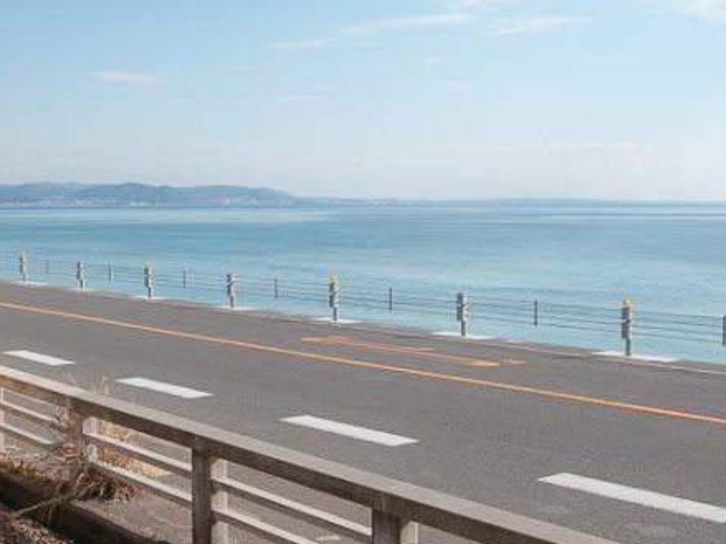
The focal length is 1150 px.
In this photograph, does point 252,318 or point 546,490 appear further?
point 252,318

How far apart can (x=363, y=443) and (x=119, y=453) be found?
3789mm

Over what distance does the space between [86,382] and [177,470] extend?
9756 mm

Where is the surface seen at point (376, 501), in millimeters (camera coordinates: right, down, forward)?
(64, 1237, 6193)

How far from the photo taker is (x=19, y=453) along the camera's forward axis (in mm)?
10675

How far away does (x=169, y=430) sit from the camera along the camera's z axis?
7.88 m

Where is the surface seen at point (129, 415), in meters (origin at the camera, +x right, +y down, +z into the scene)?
(-1.72, 1.06, 8.33)

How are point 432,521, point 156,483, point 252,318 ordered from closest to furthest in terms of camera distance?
point 432,521 < point 156,483 < point 252,318

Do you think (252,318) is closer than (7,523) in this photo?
No

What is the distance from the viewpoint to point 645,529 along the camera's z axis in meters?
9.53

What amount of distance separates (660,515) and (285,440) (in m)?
4.47

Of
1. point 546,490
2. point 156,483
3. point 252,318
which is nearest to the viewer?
point 156,483

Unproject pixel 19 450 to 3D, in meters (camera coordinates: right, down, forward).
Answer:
(-3.35, 1.74, 10.90)

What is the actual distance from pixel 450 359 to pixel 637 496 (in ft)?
31.9

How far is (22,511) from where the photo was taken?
9037 millimetres

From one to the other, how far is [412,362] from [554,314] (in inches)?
1952

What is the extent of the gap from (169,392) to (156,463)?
8.02m

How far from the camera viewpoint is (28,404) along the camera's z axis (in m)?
15.3

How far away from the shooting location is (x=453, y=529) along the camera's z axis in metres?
5.74

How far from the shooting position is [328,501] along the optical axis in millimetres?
9883

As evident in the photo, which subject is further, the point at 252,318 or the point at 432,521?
the point at 252,318

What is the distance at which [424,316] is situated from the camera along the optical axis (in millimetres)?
66201

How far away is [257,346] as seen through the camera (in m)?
21.8
